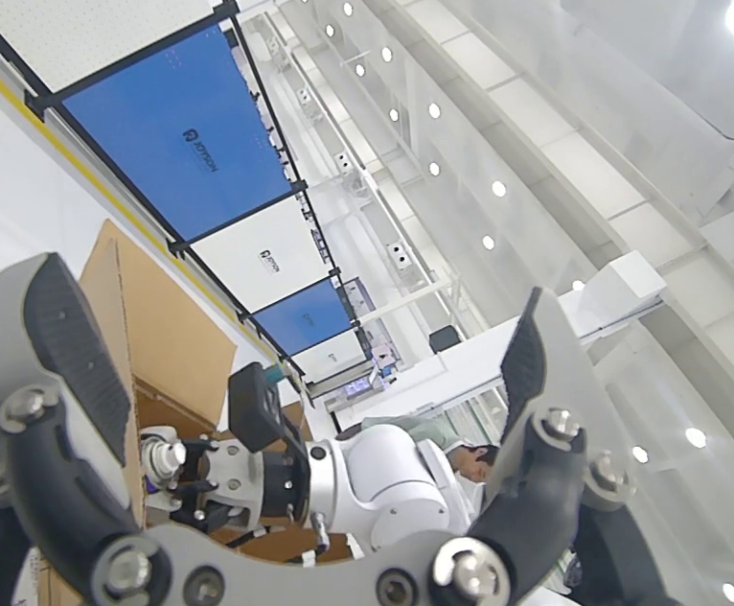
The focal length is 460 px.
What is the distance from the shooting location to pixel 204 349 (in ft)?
1.903

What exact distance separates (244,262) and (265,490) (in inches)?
134.87

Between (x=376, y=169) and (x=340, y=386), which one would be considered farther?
(x=376, y=169)

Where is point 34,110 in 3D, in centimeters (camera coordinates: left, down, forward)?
(165.6, -96.1, 199.3)

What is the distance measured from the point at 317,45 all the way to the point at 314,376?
5956mm

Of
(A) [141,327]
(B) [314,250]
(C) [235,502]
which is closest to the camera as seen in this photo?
(C) [235,502]

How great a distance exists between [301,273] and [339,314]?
3.248 ft

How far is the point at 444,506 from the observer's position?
423 mm

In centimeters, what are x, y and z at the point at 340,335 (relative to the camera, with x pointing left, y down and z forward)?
(29.7, 36.8, 537.3)

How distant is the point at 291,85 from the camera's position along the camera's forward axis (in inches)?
295.07

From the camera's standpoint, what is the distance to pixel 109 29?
1.852m

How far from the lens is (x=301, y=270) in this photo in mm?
4070

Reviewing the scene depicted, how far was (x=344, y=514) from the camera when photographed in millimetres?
405

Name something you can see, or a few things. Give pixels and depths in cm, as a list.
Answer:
- box (151,325): 47.6 cm

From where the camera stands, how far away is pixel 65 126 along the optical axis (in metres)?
2.197

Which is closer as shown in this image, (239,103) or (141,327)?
(141,327)

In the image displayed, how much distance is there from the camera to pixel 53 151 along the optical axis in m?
2.045

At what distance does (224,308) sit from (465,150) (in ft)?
14.770
